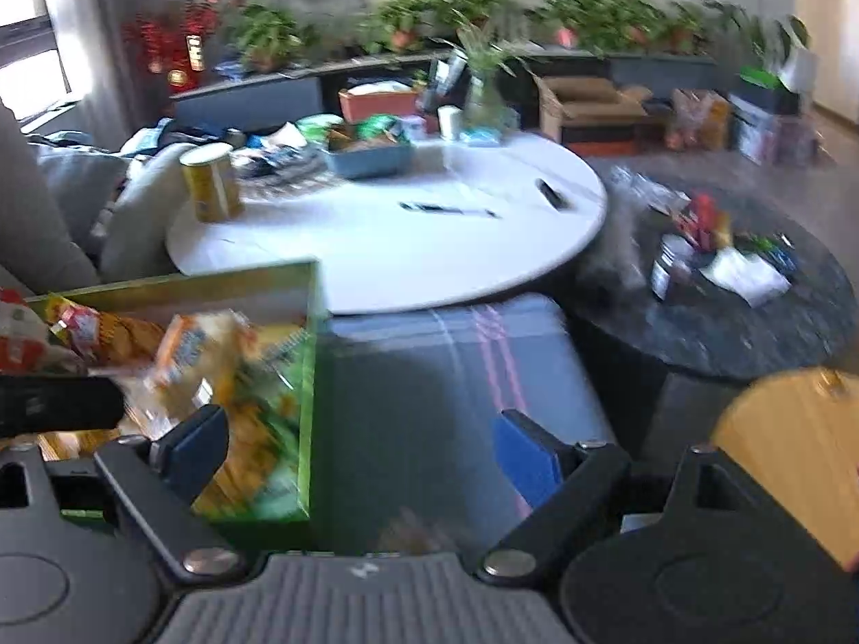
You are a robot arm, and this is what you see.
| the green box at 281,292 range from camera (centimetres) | 34 |
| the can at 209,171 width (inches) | 3 |
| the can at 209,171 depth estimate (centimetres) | 73 |
